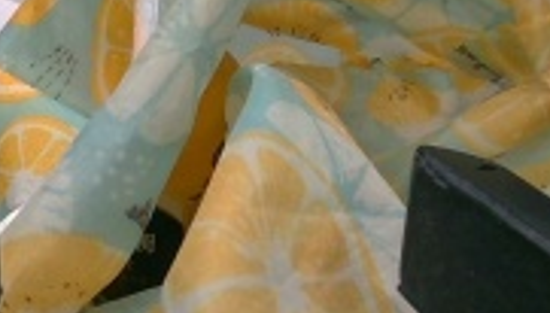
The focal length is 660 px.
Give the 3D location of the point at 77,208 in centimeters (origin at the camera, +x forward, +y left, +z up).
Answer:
(12.2, 3.8, -1.0)

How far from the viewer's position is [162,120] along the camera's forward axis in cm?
12.1

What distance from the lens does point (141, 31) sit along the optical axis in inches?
5.65

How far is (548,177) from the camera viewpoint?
0.640 ft

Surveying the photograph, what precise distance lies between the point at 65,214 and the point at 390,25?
0.110 m

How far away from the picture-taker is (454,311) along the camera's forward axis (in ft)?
0.303

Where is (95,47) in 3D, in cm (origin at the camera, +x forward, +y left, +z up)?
(16.3, 4.6, 2.8)

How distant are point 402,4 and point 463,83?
1.08 inches

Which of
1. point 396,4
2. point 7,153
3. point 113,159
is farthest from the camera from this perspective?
point 396,4

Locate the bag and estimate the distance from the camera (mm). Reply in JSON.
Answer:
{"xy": [308, 10], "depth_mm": 190}

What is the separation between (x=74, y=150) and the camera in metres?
0.122

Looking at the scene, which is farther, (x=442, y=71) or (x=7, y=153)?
(x=442, y=71)

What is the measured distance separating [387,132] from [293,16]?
4.2 cm

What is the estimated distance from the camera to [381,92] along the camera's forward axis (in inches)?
7.72

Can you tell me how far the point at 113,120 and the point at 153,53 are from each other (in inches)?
0.57

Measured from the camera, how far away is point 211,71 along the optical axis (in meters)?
0.124

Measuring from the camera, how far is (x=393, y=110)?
19.5cm

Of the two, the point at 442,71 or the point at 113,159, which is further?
the point at 442,71
